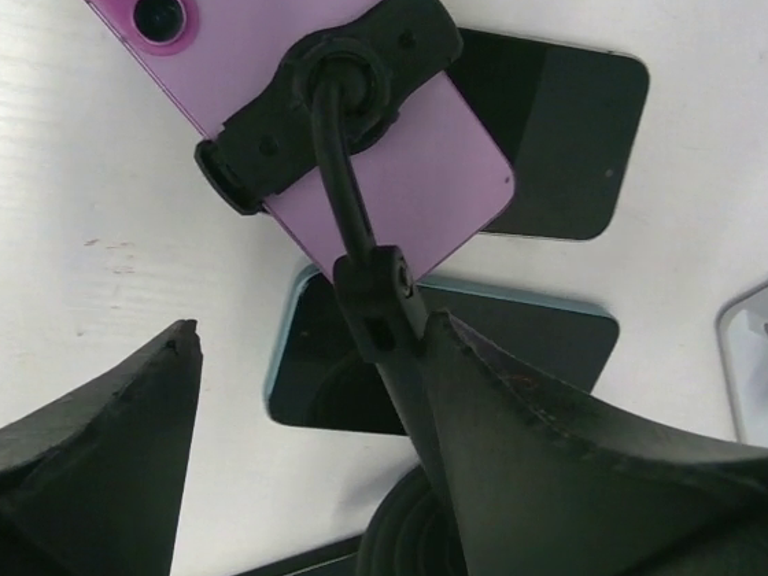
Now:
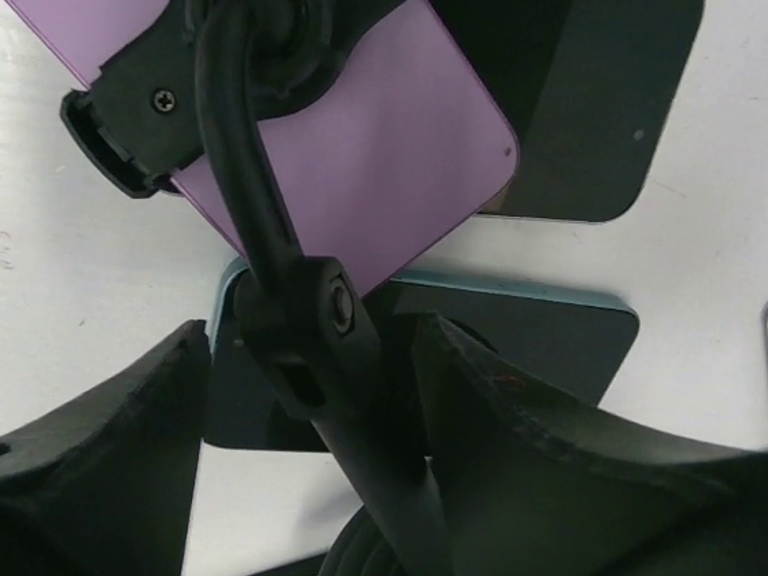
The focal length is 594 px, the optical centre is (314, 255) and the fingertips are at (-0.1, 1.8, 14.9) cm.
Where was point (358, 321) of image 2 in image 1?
[414, 291]
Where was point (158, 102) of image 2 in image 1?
[264, 146]
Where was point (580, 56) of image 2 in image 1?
[561, 115]
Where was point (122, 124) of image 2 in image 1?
[238, 162]
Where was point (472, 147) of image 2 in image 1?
[481, 177]
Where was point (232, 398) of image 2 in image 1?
[294, 381]
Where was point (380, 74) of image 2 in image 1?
[417, 126]
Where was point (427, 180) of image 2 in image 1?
[453, 201]
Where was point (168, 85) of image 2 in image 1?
[270, 135]
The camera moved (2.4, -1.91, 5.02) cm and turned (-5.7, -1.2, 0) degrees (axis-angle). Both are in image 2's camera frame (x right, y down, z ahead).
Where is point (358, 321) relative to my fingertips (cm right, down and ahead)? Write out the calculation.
Same point in image 1: (414, 291)
Lens distortion: small
Corrected for the turn = (414, 291) rotated by (5.7, 1.2, 0) degrees = (427, 232)
Disparity in y = 232 - 321 = -89 px
Pixels from centre = 232 - 255 = -23 px
Depth = (focal length * move down - pixels from centre * move ahead) / disparity = (594 * (-1.91) - (-23) * 5.02) / (-89) = (-1134.54 - (-115.46)) / (-89) = -1019.08 / (-89) = 11.5 cm
Right of the camera = (x - centre x) * depth / focal length = (358 - 314) * 11.5 / 594 = 0.9 cm
Down from the camera = (y - centre y) * depth / focal length = (321 - 255) * 11.5 / 594 = 1.3 cm
Offset = (right, down, depth) - fingertips = (0.9, 1.3, 11.5) - (-0.1, 1.8, 14.9) = (1.0, -0.5, -3.4) cm
Between the fingers? no
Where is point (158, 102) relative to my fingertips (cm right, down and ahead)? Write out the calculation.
Same point in image 1: (264, 146)
Lens distortion: small
Corrected for the turn = (264, 146) rotated by (5.7, 1.2, 0) degrees = (275, 84)
Disparity in x = 275 - 158 = 117 px
Pixels from centre = 275 - 314 = -39 px
Depth = (focal length * move right - pixels from centre * move ahead) / disparity = (594 * 2.4 - (-39) * 5.02) / 117 = (1425.6 - (-195.78)) / 117 = 1621.38 / 117 = 13.9 cm
Right of the camera = (x - centre x) * depth / focal length = (158 - 314) * 13.9 / 594 = -3.7 cm
Down from the camera = (y - centre y) * depth / focal length = (102 - 255) * 13.9 / 594 = -3.6 cm
Offset = (right, down, depth) - fingertips = (-3.7, -3.6, 13.9) - (-0.1, 1.8, 14.9) = (-3.6, -5.4, -1.0) cm
Between the fingers? no
